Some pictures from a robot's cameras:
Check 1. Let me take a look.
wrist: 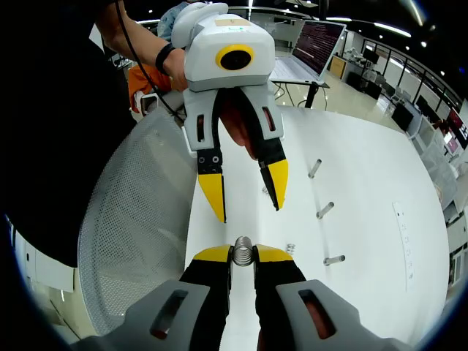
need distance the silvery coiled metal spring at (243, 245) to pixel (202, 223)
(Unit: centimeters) Roughly 19.1 cm
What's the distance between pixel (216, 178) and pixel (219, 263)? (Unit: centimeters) Roughly 7.2 cm
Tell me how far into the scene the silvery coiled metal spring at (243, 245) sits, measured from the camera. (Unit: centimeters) Roughly 11.7 cm
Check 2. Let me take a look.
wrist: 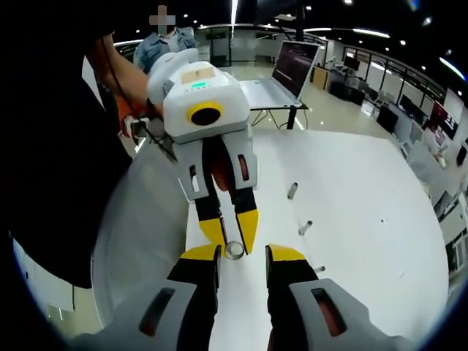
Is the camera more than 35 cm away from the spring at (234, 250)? No
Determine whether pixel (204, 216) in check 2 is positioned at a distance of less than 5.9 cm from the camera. No
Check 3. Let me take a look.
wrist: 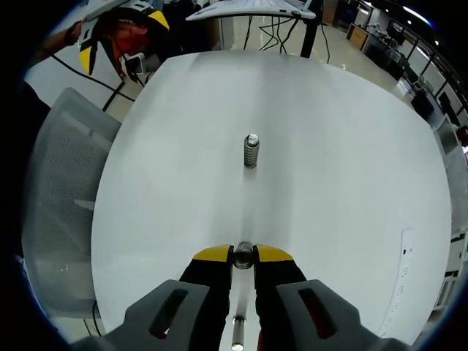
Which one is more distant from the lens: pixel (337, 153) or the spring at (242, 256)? Pixel (337, 153)
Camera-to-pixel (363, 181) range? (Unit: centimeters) Roughly 18.6 cm
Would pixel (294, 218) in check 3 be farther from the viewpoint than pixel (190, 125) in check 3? No
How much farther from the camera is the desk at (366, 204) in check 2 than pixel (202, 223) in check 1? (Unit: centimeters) 8.1 cm
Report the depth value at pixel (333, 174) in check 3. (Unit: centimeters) Roughly 19.0 cm
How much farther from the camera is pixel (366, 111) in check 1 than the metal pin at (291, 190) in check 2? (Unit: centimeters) 186.9 cm
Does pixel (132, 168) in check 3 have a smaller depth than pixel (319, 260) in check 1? Yes
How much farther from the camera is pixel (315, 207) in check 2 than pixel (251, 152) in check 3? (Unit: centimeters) 21.9 cm
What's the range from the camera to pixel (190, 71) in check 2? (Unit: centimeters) Roughly 9.1 cm
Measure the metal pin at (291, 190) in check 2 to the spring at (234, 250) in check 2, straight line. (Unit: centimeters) Roughly 26.5 cm
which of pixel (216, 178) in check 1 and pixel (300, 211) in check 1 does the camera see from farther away Pixel (300, 211) in check 1
